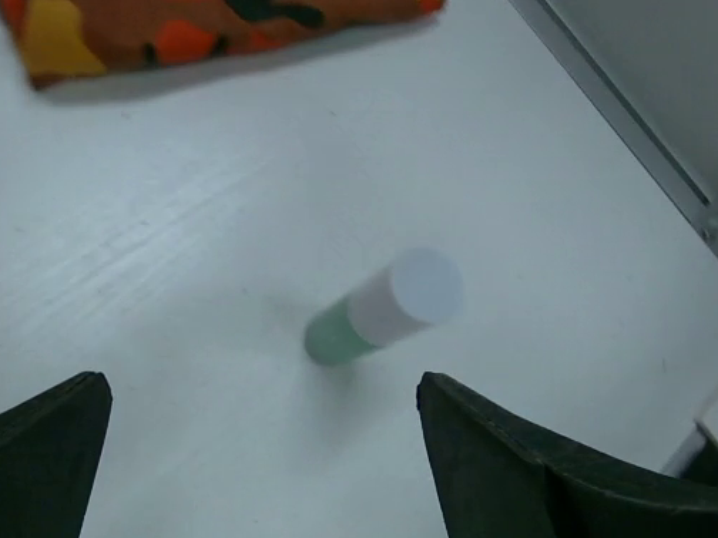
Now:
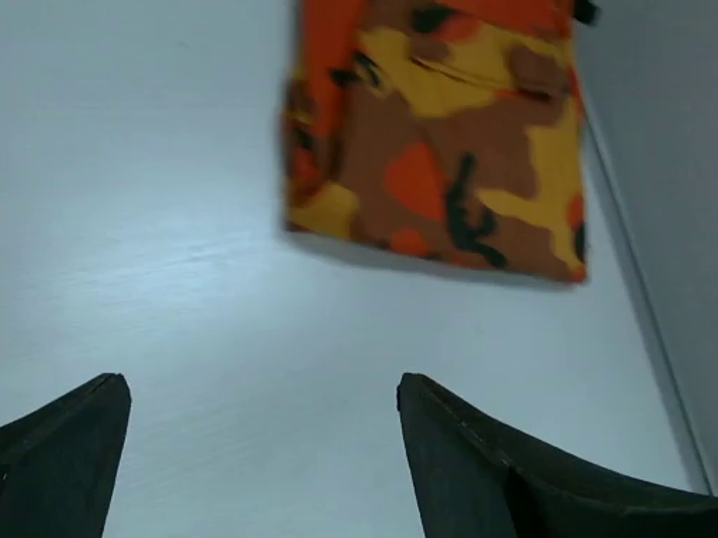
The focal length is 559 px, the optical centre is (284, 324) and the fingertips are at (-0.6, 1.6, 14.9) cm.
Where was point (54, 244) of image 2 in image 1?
out of view
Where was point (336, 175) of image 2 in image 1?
out of view
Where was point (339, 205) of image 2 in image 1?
[59, 25]
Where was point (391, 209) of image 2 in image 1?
[136, 4]
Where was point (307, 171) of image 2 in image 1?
[12, 0]
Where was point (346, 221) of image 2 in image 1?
[83, 43]
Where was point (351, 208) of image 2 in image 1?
[73, 22]
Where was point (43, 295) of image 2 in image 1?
out of view
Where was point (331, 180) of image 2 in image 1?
out of view
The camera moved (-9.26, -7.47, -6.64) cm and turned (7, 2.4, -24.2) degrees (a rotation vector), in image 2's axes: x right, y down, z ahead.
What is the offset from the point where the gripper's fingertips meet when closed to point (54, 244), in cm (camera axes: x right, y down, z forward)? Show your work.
In image 1: out of view, so can't triangulate
Depth ≈ 32.4 cm
Right of the camera = (x - centre x) × depth / focal length = (54 - 284) × 32.4 / 559 = -13.3 cm
Down from the camera = (y - centre y) × depth / focal length = (244 - 324) × 32.4 / 559 = -4.6 cm
Offset = (right, down, depth) - fingertips = (-13.3, -4.6, 32.4) - (-0.6, 1.6, 14.9) = (-12.7, -6.2, 17.5) cm
Between the fingers? no
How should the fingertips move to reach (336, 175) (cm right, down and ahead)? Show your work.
In image 1: out of view, so can't triangulate
Depth ≈ 35.2 cm
Right of the camera = (x - centre x) × depth / focal length = (336 - 284) × 35.2 / 559 = 3.3 cm
Down from the camera = (y - centre y) × depth / focal length = (175 - 324) × 35.2 / 559 = -9.4 cm
Offset = (right, down, depth) - fingertips = (3.3, -9.4, 35.2) - (-0.6, 1.6, 14.9) = (3.9, -11.0, 20.3) cm
Between the fingers? no
